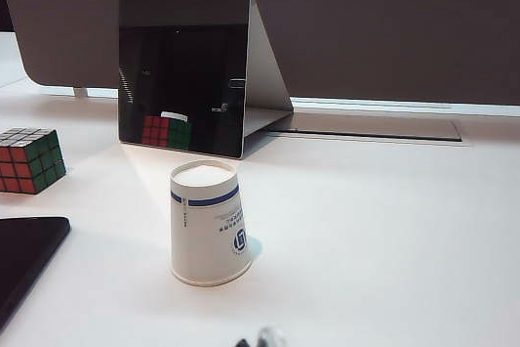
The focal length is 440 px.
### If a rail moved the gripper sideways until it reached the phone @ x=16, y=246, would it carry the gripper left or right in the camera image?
left

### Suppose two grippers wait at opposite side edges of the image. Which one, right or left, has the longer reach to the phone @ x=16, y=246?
right

